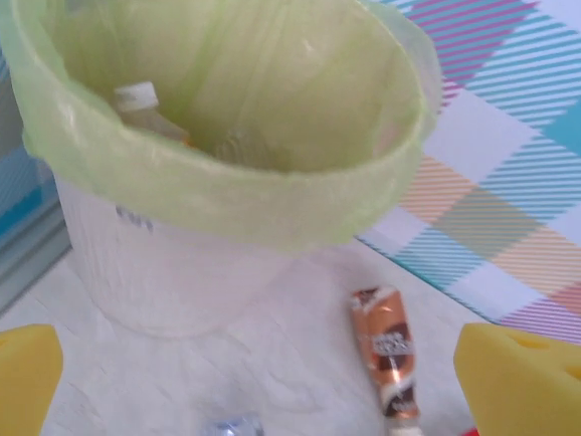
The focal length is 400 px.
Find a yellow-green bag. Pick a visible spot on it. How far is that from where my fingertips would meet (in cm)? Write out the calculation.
Where the fingertips would meet: at (257, 345), depth ≈ 9.3 cm
Yellow-green bag: at (247, 41), depth ≈ 38.9 cm
Forward = object depth - fingertip depth = 38.9 - 9.3 = 29.6 cm
Right of the fingertips ≈ -0.8 cm
Down from the fingertips ≈ -18.8 cm
Distance = √(forward² + right² + down²) = √(29.6² + (-0.8)² + (-18.8)²) = 35.1 cm
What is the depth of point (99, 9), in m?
0.308
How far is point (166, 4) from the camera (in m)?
0.348
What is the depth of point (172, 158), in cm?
17.0
